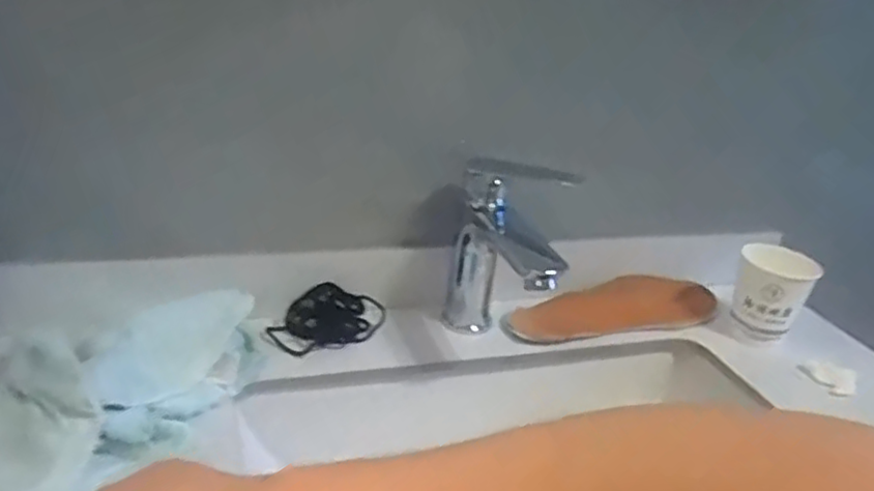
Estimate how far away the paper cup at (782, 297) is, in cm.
70.8
